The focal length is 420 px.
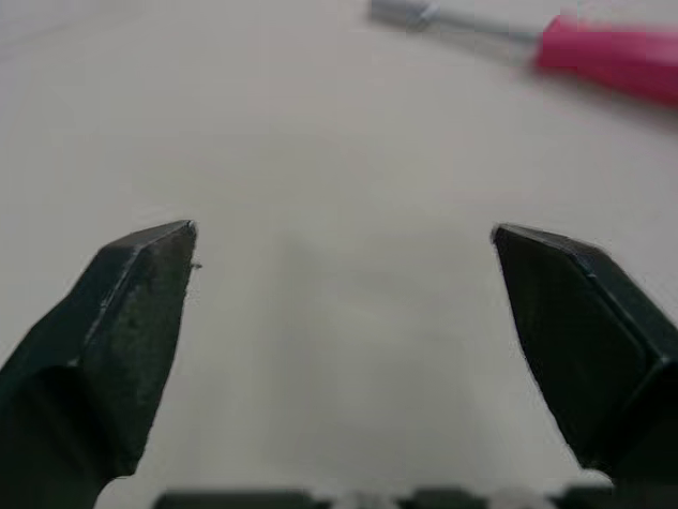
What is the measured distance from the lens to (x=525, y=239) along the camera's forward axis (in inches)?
3.34

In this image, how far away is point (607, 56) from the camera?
17.5 cm

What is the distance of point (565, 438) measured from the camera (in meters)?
0.072

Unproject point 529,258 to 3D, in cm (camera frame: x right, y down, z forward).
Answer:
(3.8, 0.1, 8.3)

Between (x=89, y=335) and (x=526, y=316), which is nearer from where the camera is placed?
(x=89, y=335)

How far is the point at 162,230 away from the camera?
3.20 inches

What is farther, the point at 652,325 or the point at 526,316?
the point at 526,316

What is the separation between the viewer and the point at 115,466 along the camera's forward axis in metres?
0.064

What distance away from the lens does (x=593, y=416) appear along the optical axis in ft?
0.212

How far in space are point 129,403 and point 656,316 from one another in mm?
78

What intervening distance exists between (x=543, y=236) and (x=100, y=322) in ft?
0.255

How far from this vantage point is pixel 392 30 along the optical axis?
234mm

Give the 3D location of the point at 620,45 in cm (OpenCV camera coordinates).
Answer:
(11.6, -8.6, 17.1)

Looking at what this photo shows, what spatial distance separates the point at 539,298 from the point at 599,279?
0.015 meters

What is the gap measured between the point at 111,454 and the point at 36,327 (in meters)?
0.022

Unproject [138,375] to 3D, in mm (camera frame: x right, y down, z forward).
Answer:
(-32, 19, 66)

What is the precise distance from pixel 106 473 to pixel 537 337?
0.078m

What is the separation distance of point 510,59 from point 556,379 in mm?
175

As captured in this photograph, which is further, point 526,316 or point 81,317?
point 526,316

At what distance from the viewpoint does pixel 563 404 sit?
72 mm

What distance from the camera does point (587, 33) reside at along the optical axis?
179mm
